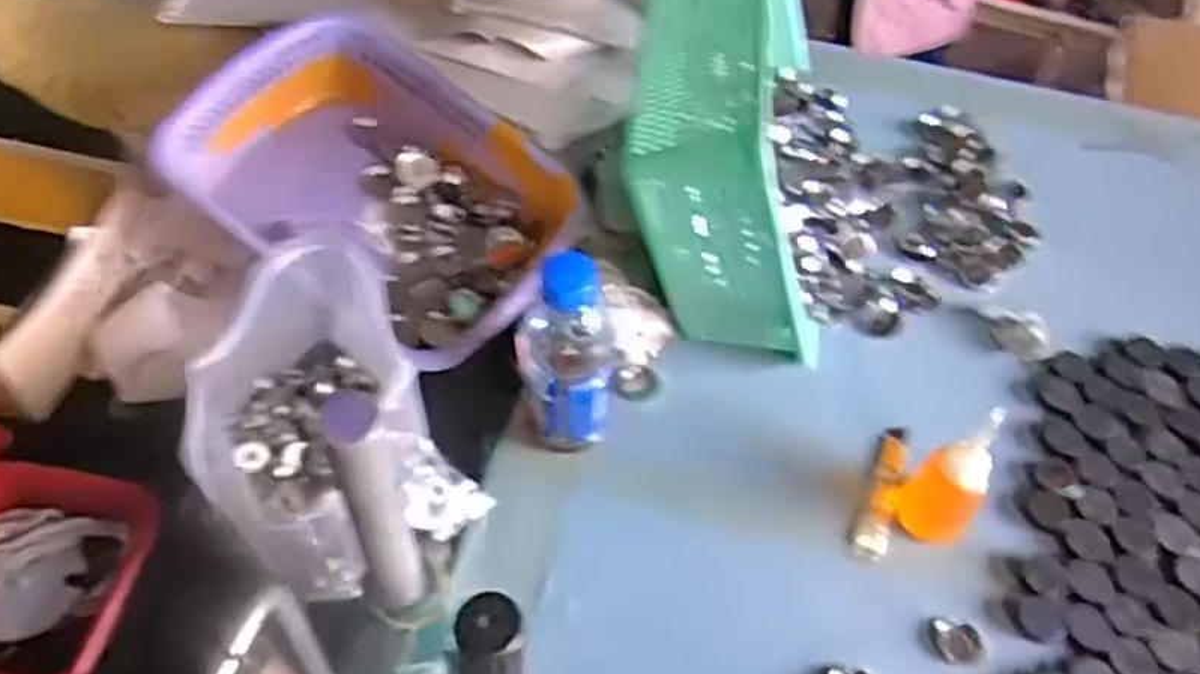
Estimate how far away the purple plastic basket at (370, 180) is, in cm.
91.0
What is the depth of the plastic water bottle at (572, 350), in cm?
77.5
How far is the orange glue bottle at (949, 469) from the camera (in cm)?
76.0
